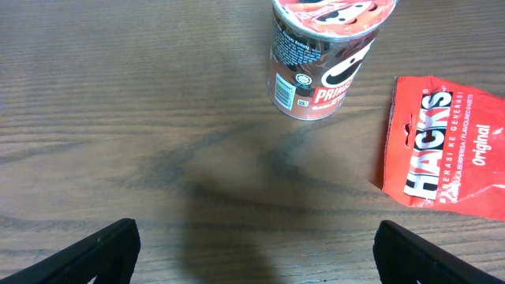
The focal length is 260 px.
gripper move toward the printed lid at <335, 19>: 1.6 in to the right / 2.8 in up / 2.8 in forward.
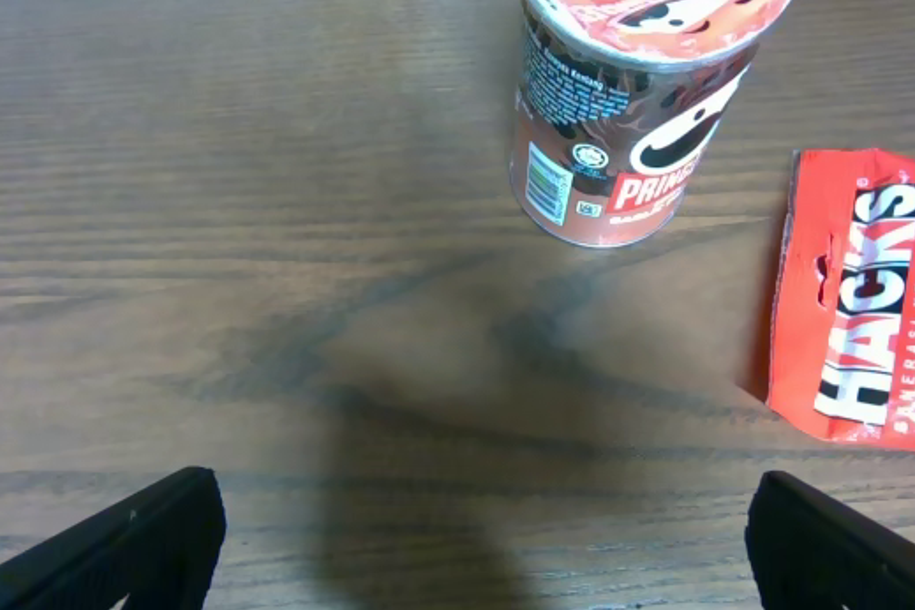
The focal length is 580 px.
gripper move toward the printed lid at <658, 22>: 1.6 in to the right / 2.8 in up / 2.8 in forward.
